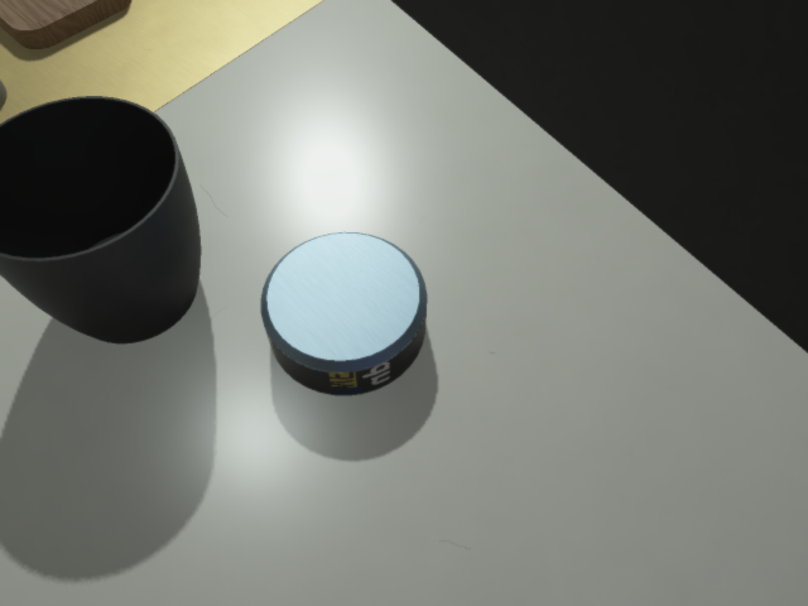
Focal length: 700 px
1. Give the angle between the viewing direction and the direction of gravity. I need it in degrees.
33
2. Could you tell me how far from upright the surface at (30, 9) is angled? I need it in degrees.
90
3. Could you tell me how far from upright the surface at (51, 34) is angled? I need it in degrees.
0
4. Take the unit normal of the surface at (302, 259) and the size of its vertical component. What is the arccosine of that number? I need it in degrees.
0
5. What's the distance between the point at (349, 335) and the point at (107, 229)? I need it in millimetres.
168
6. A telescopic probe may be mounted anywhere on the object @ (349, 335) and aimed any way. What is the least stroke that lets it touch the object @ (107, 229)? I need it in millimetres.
37
